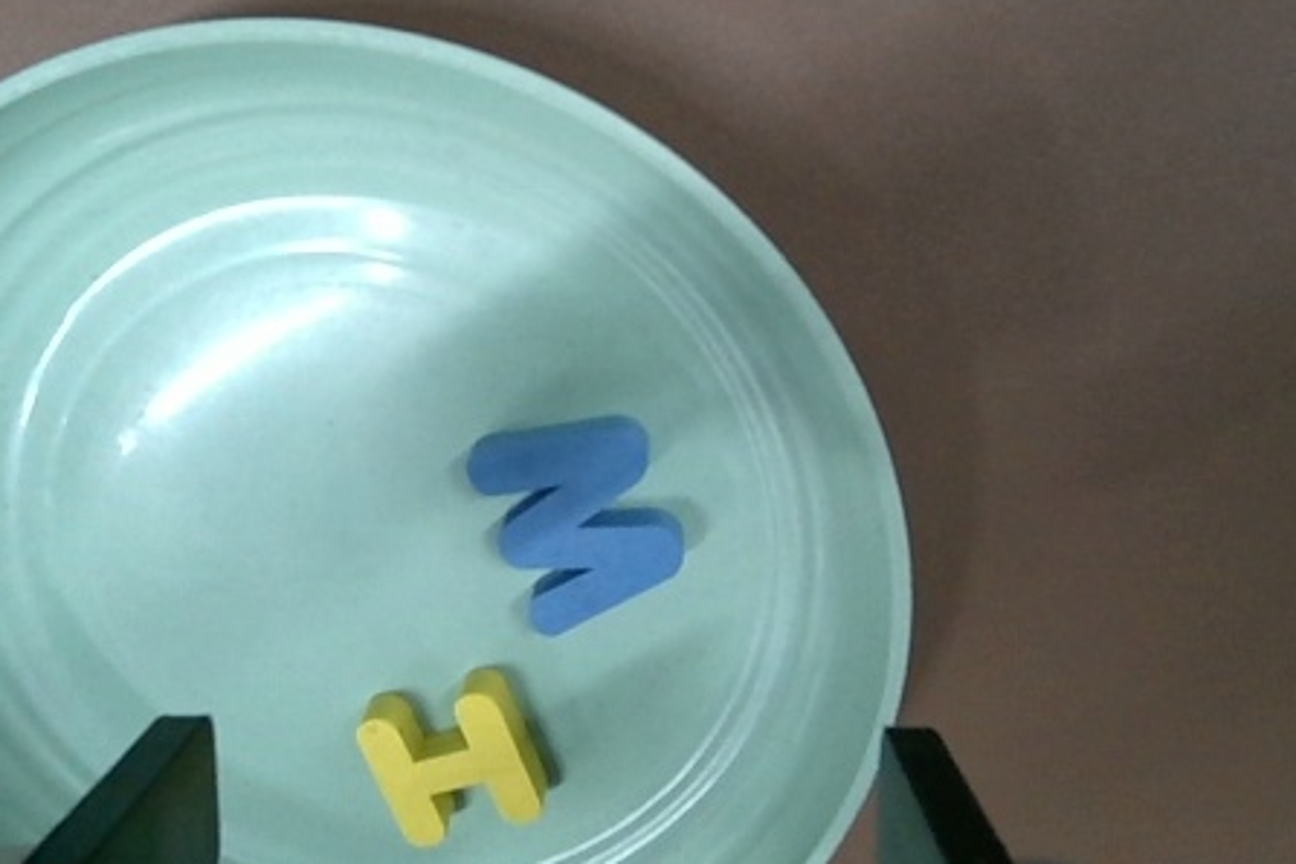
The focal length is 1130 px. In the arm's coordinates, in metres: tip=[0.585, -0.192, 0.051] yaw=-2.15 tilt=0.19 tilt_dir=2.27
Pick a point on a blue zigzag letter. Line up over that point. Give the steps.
Blue zigzag letter: at (607, 555)
Where the gripper would land: (578, 624)
Offset right in the picture ≈ 0.006 m
Offset up in the picture ≈ 0.015 m
Picture right, in the arm's axes = (cos(yaw), sin(yaw)) = (cos(-2.15), sin(-2.15)) = (-0.547, -0.837)
Picture up, in the arm's axes = (-sin(yaw), cos(yaw)) = (0.837, -0.547)
Move = offset right × picture right + offset up × picture up = 0.006 × (-0.547, -0.837) + 0.015 × (0.837, -0.547) = (0.009, -0.013) m
New position = tip + move = (0.585, -0.192) + (0.009, -0.013) = (0.594, -0.205) m
Distance to move = √(0.009² + (-0.013)²) = 0.016 m
Lined up before moving (within 0.02 m)? 0.016 < 0.02, so yes
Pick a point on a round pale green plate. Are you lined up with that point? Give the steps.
Round pale green plate: at (143, 360)
Where the gripper would land: (578, 624)
Offset right in the picture ≈ -0.079 m
Offset up in the picture ≈ 0.050 m
Picture right, in the arm's axes = (cos(yaw), sin(yaw)) = (cos(-2.15), sin(-2.15)) = (-0.547, -0.837)
Picture up, in the arm's axes = (-sin(yaw), cos(yaw)) = (0.837, -0.547)
Move = offset right × picture right + offset up × picture up = -0.079 × (-0.547, -0.837) + 0.050 × (0.837, -0.547) = (0.085, 0.039) m
New position = tip + move = (0.585, -0.192) + (0.085, 0.039) = (0.670, -0.153) m
Distance to move = √(0.085² + 0.039²) = 0.094 m
Lined up (within 0.02 m)? 0.094 ≥ 0.02, so no
